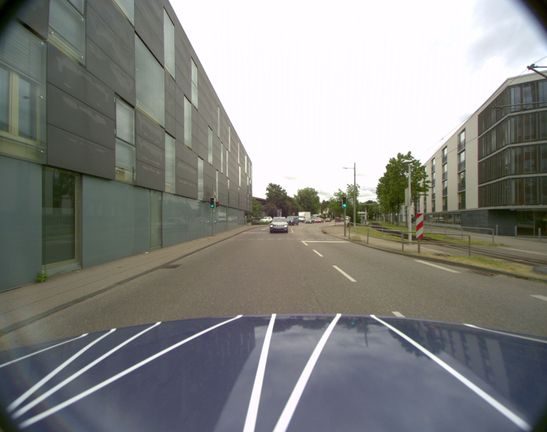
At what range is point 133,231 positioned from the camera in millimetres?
8032

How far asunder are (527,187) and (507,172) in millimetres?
5310

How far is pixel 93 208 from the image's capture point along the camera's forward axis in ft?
20.6

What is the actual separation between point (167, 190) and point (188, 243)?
12.3 feet

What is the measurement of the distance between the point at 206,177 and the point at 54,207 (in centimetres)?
980

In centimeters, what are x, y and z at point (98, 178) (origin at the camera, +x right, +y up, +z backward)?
(-577, 129, -630)

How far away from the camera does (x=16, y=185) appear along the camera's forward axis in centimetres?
445

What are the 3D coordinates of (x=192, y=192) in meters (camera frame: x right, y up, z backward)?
(-5.56, 1.72, -13.00)

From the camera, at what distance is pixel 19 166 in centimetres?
451

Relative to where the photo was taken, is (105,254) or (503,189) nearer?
(105,254)

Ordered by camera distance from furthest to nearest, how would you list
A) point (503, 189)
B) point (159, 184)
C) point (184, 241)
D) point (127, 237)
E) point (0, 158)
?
point (503, 189) → point (184, 241) → point (159, 184) → point (127, 237) → point (0, 158)

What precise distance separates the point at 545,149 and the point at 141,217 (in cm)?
2964

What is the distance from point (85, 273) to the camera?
601cm

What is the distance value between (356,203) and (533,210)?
713 inches

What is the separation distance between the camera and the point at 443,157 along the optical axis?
3242 centimetres

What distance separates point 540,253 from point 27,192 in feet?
60.7

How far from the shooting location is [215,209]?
1626cm

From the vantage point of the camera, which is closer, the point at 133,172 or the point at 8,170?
the point at 8,170

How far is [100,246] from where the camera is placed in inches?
257

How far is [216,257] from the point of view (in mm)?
8491

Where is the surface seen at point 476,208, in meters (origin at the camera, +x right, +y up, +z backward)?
(20.11, 0.93, -19.10)

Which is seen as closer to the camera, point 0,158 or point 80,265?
point 0,158

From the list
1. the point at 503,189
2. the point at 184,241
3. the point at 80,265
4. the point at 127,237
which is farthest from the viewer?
the point at 503,189
